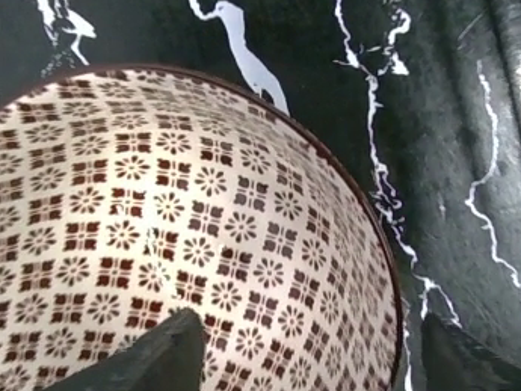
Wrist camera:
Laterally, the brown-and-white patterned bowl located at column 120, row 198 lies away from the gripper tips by 6.0 cm to the left.
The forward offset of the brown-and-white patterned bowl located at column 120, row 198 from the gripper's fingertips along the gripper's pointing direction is 4.5 cm.
